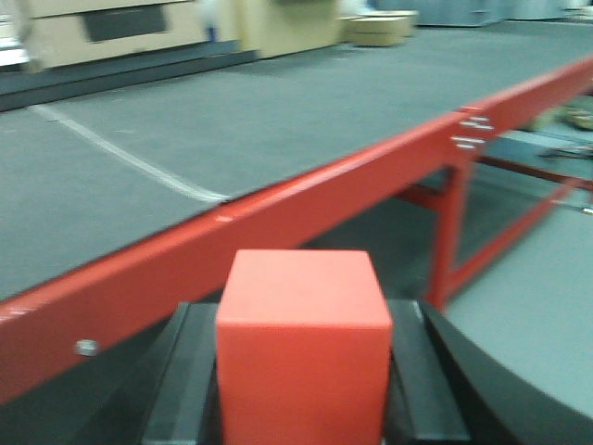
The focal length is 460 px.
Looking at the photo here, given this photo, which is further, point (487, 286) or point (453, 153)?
point (487, 286)

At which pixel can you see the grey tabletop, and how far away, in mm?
[278, 103], 1105 mm

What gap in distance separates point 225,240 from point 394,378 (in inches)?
21.03

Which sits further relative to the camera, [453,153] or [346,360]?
[453,153]

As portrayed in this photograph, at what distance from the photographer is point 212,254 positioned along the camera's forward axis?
59.8 centimetres

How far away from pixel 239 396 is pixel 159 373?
0.64 inches

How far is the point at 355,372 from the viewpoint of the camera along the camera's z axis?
0.089 meters

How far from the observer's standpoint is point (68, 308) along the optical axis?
48.4 centimetres

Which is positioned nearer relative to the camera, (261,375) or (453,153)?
(261,375)

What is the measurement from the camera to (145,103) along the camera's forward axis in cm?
113.5

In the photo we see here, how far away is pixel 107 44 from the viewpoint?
1.332 metres

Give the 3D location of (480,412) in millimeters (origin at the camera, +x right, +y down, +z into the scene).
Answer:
(28, 32, 71)

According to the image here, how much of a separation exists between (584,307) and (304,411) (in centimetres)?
238.0

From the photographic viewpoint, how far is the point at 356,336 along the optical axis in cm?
8.6

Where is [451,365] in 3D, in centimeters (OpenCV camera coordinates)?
(2.9, 2.9, 8.4)

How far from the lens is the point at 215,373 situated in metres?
0.089

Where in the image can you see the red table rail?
[278,218]

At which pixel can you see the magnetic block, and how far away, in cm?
(305, 348), 8.7 cm

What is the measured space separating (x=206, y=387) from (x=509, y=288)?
91.96 inches

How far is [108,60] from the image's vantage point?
134.3cm
